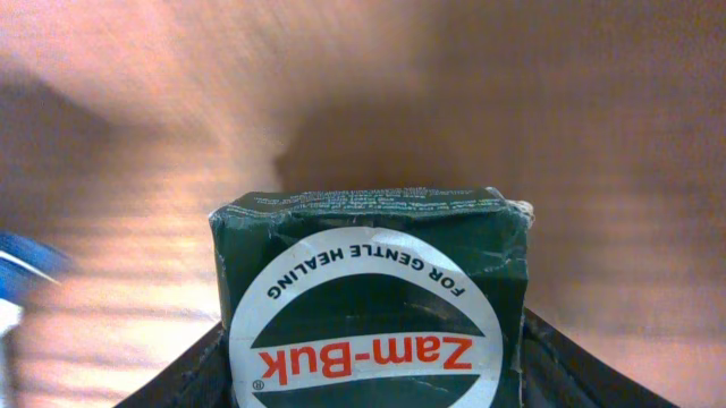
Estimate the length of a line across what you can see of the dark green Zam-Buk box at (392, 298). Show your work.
Actual size ~ 6.0 cm
Edge pixels: (220, 298), (523, 298)
Size in the image = 523 - 220 = 303 px
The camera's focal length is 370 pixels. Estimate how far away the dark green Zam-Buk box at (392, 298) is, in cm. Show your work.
Depth = focal length * actual size / size in the image = 370 * 6.0 / 303 = 7.3 cm
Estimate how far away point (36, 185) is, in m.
0.117
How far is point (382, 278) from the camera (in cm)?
7.1
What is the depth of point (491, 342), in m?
0.073
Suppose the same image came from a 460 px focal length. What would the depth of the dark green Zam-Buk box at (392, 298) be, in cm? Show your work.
Depth = focal length * actual size / size in the image = 460 * 6.0 / 303 = 9.1 cm
